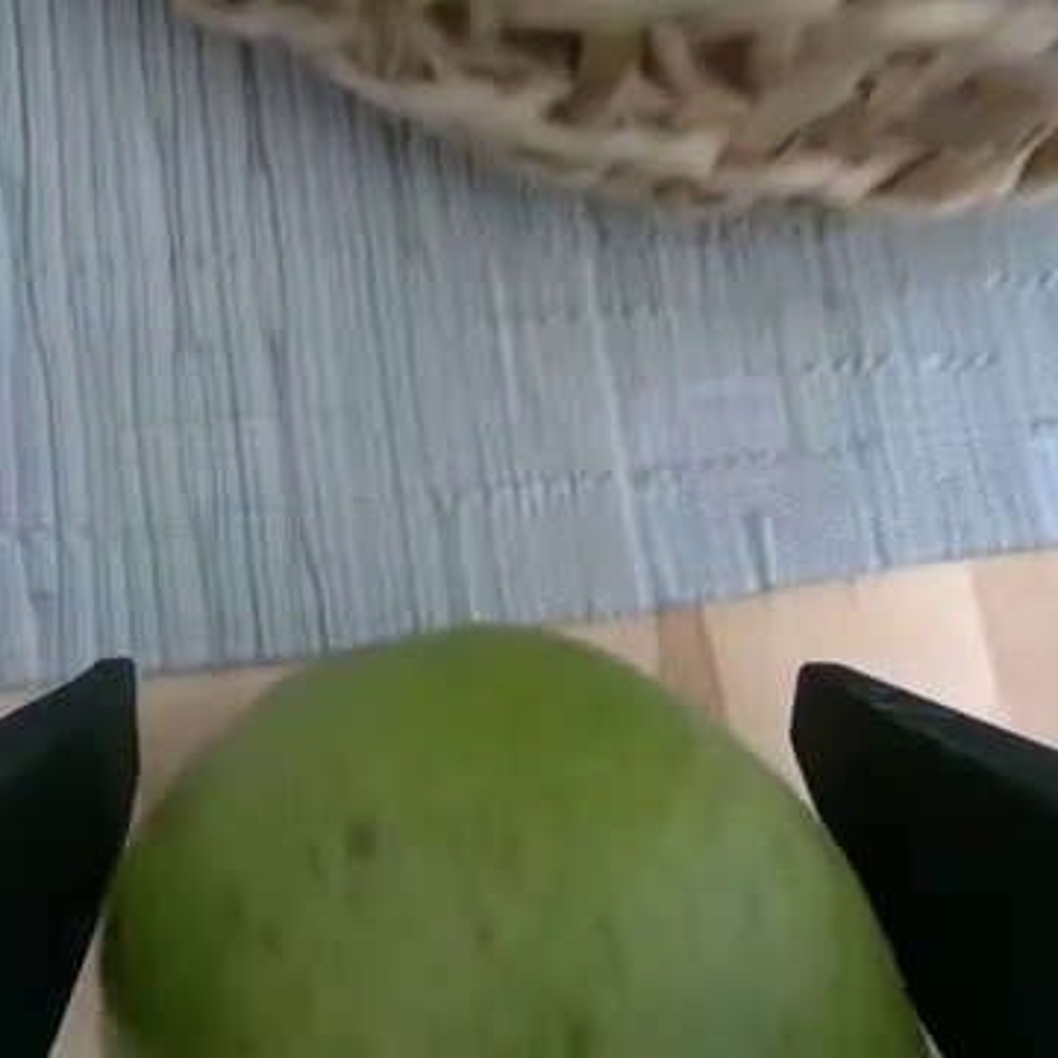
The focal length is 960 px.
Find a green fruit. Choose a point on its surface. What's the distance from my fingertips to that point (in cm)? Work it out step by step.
Where the fingertips would meet: pixel (484, 700), depth ≈ 10.9 cm
Green fruit: pixel (474, 862), depth ≈ 7.2 cm
Forward = object depth - fingertip depth = 7.2 - 10.9 = -3.7 cm
Right of the fingertips ≈ -0.4 cm
Down from the fingertips ≈ 0.6 cm
Distance = √(forward² + right² + down²) = √((-3.7)² + (-0.4)² + 0.6²) = 3.8 cm
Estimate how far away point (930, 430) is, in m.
0.144
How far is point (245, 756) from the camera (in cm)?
8.3
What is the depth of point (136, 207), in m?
0.128
